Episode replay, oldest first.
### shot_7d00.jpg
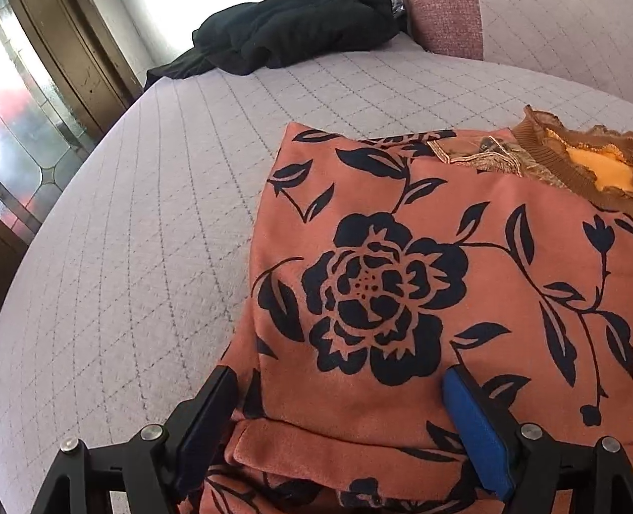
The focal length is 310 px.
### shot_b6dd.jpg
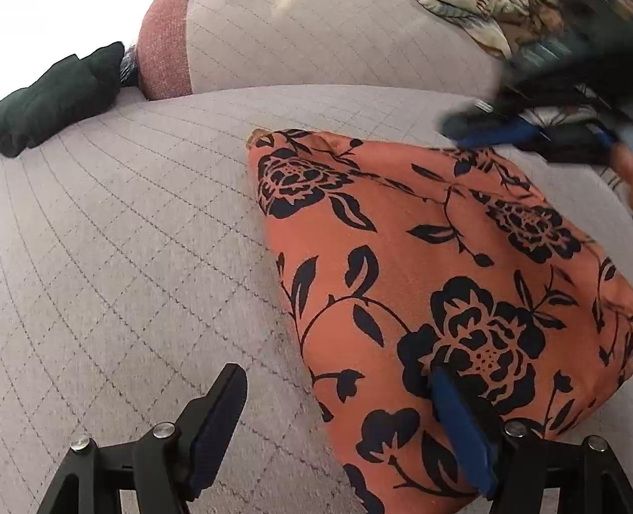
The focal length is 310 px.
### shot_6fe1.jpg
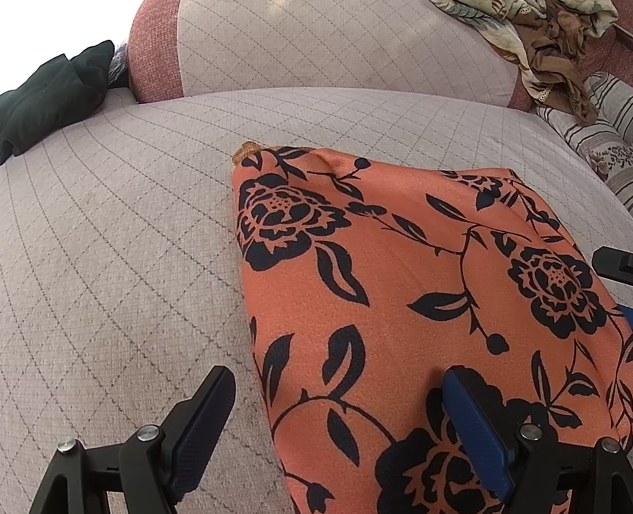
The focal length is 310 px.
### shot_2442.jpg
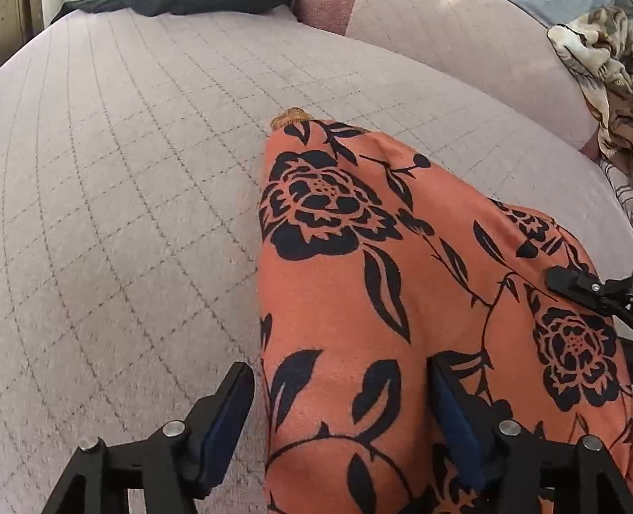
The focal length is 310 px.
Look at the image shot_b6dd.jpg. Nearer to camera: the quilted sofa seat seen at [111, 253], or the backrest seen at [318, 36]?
The quilted sofa seat.
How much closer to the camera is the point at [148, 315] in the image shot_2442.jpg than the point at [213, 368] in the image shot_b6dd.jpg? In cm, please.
2.6 cm.
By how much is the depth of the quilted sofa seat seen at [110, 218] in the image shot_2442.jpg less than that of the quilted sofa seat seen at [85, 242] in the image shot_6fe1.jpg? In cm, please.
4.8 cm.
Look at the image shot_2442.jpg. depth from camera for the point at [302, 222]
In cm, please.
Approximately 12.1 cm.
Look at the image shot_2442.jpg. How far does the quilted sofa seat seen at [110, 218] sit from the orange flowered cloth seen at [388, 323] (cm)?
Approximately 16.2 cm.
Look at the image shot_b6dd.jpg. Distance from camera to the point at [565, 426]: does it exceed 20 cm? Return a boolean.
False
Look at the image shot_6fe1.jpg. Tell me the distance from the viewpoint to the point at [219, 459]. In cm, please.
Approximately 12.5 cm.
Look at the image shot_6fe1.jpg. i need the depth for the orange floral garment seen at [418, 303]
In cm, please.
Approximately 12.5 cm.
